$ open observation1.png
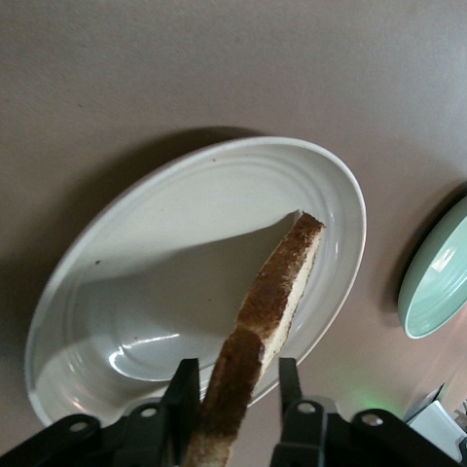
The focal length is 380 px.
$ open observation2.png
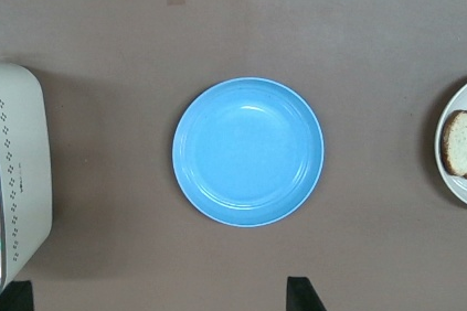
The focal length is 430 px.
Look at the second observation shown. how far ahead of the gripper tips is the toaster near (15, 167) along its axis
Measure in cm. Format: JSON {"estimate_cm": 27.3}
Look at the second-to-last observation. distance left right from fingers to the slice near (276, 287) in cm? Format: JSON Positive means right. {"right_cm": 1.6}
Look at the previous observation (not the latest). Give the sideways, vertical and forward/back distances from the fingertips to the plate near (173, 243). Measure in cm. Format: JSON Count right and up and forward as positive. {"right_cm": -3.3, "up_cm": 5.8, "forward_cm": 2.0}
